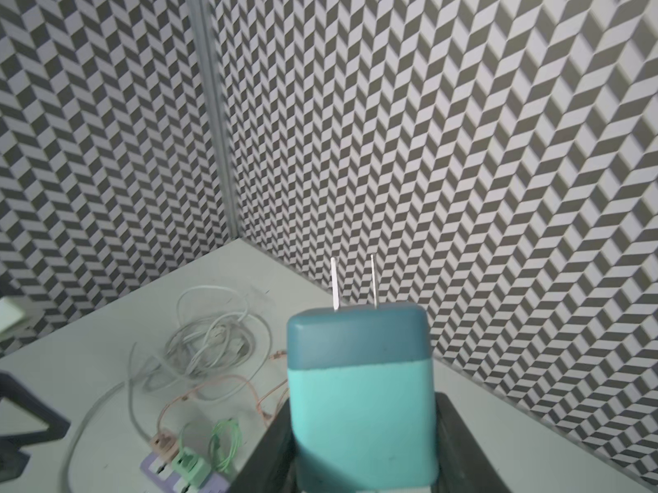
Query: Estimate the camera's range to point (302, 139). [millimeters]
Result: Roughly 632mm from the viewpoint.
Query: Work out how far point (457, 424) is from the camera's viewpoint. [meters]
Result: That's 0.067m.
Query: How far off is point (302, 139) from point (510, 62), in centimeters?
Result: Around 40.6cm.
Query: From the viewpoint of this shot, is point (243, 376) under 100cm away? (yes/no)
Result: Yes.
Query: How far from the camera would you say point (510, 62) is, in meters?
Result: Its depth is about 0.352m.
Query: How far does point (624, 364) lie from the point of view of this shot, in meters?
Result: Maybe 0.388m.
